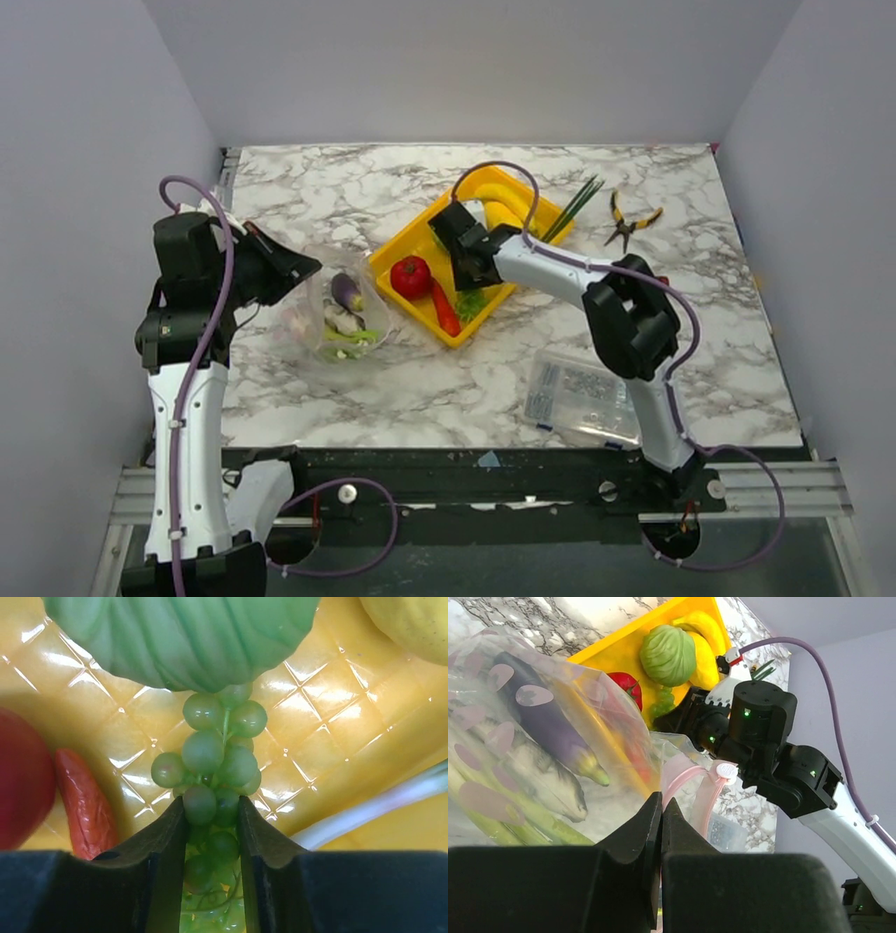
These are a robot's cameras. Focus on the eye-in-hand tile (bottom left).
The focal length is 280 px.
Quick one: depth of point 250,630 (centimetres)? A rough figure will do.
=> 7 centimetres
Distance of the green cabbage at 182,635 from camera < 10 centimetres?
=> Yep
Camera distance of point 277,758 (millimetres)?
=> 158 millimetres
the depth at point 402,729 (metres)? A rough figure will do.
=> 0.16 metres
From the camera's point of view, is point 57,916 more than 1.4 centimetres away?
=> Yep
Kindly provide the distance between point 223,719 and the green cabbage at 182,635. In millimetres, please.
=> 56 millimetres
